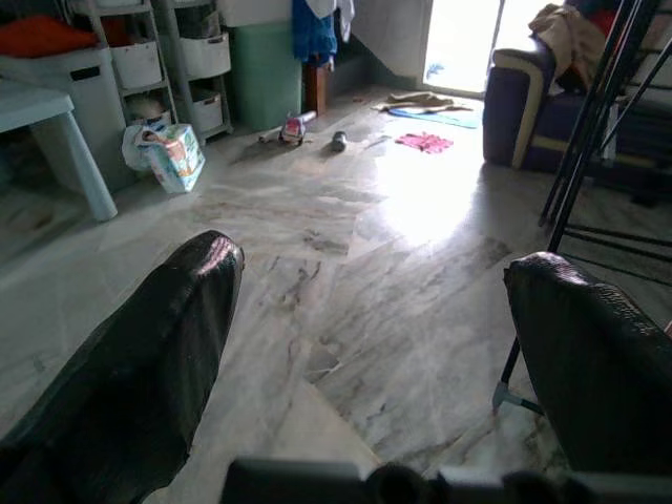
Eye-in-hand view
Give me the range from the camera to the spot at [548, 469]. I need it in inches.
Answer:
31.6
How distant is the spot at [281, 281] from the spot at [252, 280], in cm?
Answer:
8.5
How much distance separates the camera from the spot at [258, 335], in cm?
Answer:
106.0
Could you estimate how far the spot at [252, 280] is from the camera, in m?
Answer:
1.222
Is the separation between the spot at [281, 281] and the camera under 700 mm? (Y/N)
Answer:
N.
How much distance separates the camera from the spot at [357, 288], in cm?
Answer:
119.8
